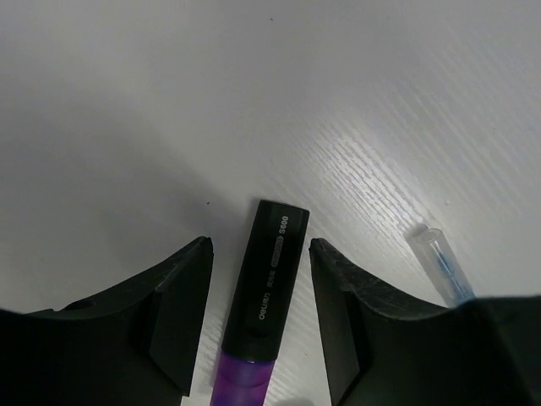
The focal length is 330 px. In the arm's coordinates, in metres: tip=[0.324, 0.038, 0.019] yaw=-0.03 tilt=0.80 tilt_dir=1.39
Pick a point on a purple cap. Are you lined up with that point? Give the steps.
Purple cap: pixel (241, 384)
Where the gripper would land, going straight down: (259, 243)
Offset right in the image ≈ -0.009 m
Offset up in the image ≈ -0.065 m
Image right, in the arm's axes = (cos(yaw), sin(yaw)) = (cos(-0.03), sin(-0.03)) = (1.000, -0.030)
Image up, in the arm's axes = (-sin(yaw), cos(yaw)) = (0.030, 1.000)
Move = offset right × image right + offset up × image up = -0.009 × (1.000, -0.030) + (-0.065) × (0.030, 1.000) = (-0.011, -0.065) m
Goal = tip + move = (0.324, 0.038) + (-0.011, -0.065) = (0.313, -0.027) m
Distance to move = √((-0.011)² + (-0.065)²) = 0.066 m
Lined up (within 0.02 m)? 0.066 ≥ 0.02, so no
